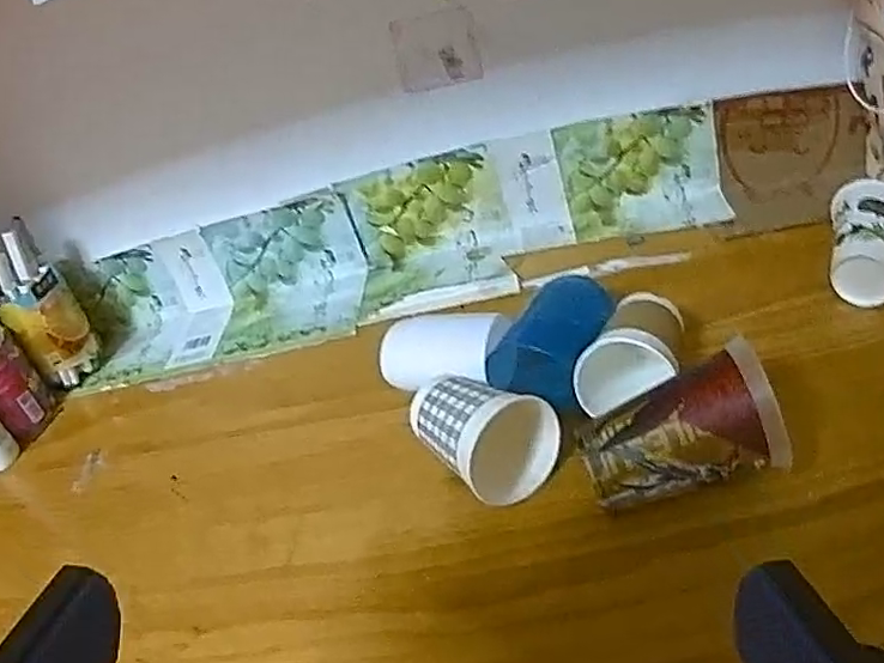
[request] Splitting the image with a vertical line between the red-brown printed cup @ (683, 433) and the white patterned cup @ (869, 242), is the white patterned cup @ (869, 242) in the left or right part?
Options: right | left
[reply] right
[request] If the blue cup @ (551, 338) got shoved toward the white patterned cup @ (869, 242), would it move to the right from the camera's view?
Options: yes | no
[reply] yes
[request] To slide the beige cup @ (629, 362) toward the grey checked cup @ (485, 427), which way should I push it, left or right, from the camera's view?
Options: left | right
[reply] left
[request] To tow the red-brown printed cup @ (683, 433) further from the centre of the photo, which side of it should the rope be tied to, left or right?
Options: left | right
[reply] right
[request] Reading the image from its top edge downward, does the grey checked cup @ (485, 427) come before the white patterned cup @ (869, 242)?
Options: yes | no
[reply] no
